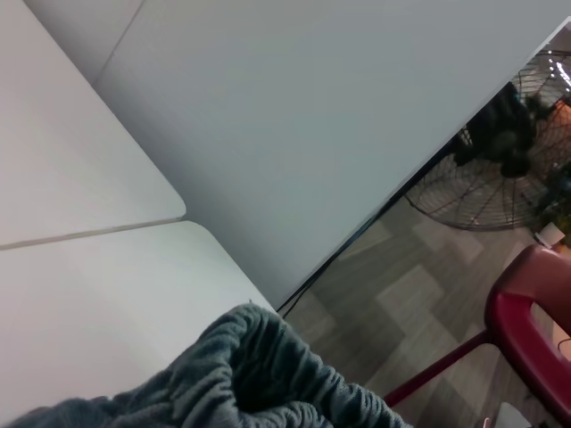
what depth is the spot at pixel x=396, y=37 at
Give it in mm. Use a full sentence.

The estimated depth of the spot at pixel x=396, y=37 from the camera is 529 mm.

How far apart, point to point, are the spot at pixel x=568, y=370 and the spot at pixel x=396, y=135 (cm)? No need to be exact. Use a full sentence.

A straight line from the spot at pixel x=568, y=370 to the spot at pixel x=396, y=135 would be 88 cm long.

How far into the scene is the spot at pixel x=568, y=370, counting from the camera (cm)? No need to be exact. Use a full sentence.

The spot at pixel x=568, y=370 appears at a camera distance of 115 cm.

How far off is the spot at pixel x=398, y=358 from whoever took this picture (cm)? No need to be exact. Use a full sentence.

Relative to the camera, the spot at pixel x=398, y=358 sits at a depth of 209 cm.

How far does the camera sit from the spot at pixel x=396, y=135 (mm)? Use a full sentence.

The camera sees the spot at pixel x=396, y=135 at a depth of 542 mm.

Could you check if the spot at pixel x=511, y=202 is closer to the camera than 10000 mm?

yep

